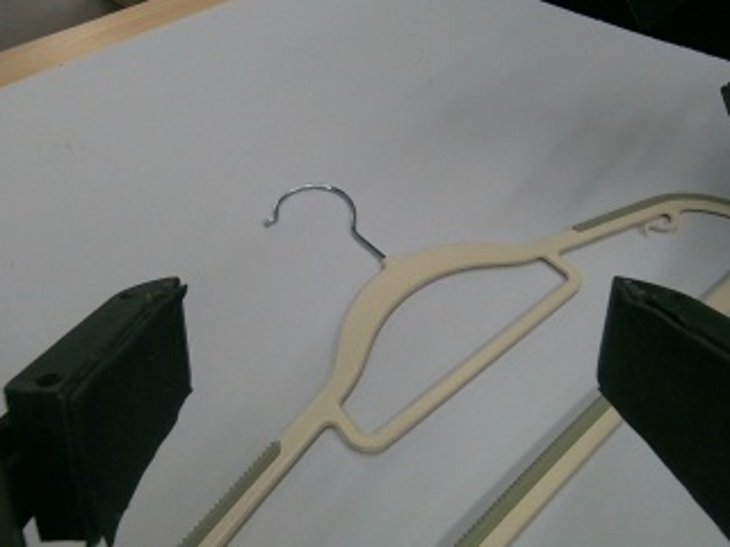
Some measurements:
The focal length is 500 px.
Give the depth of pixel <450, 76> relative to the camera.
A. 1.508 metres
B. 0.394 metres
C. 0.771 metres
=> B
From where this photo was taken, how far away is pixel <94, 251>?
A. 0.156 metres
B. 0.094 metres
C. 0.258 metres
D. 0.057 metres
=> C
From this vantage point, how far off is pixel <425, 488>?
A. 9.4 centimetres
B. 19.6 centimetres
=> B
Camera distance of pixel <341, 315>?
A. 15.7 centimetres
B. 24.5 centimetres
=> B
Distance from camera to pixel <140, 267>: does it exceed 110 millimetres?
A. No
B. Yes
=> B
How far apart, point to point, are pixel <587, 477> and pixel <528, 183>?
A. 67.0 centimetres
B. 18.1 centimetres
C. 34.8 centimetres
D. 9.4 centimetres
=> B
